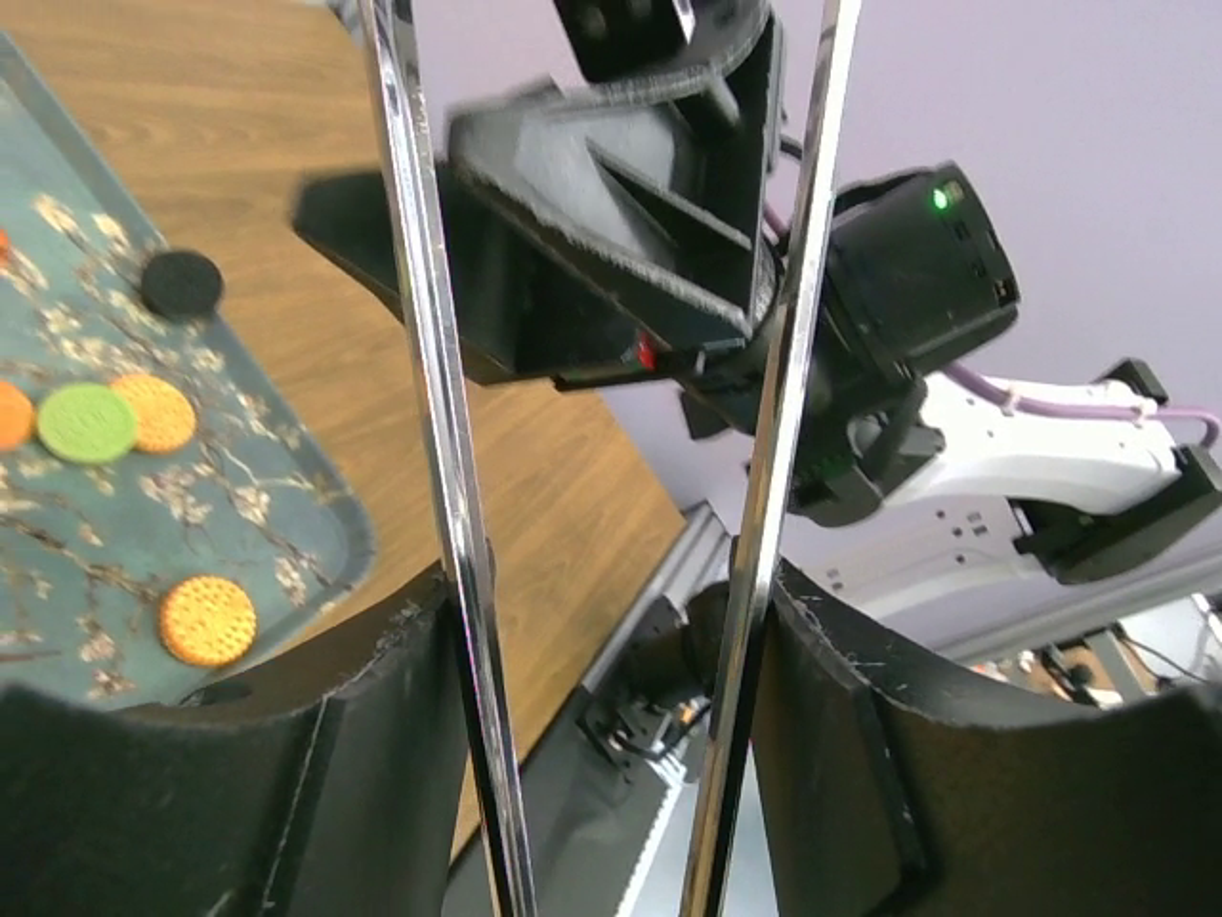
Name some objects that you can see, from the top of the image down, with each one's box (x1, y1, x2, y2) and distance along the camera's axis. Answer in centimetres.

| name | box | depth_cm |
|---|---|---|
| floral tray | [0, 34, 374, 709] | 37.2 |
| black round disc | [139, 250, 223, 321] | 46.6 |
| orange round disc | [111, 374, 197, 455] | 42.6 |
| orange round disc | [0, 380, 36, 453] | 36.9 |
| green round disc | [36, 384, 137, 466] | 39.0 |
| orange round disc | [158, 575, 258, 667] | 39.1 |

